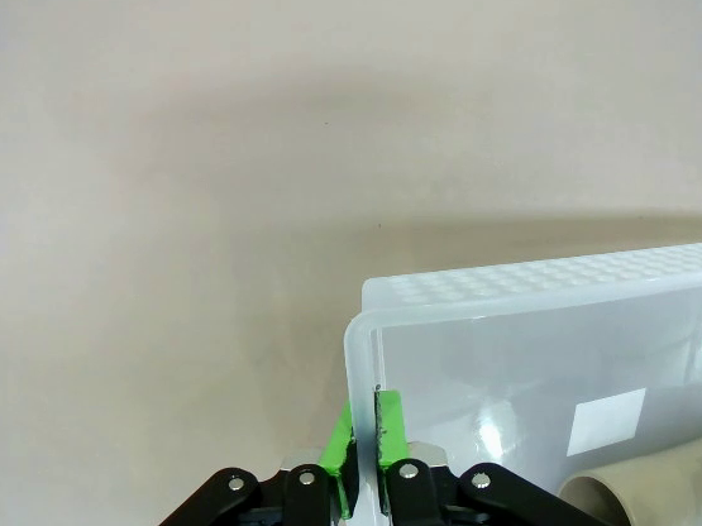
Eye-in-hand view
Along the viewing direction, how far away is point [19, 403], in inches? around 9.8 inches
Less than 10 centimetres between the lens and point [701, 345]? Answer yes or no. no
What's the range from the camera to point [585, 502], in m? around 0.193 metres
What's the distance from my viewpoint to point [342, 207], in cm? around 20.9 centimetres
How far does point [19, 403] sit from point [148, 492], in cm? around 11.1 centimetres
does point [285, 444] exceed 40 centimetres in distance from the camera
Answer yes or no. no
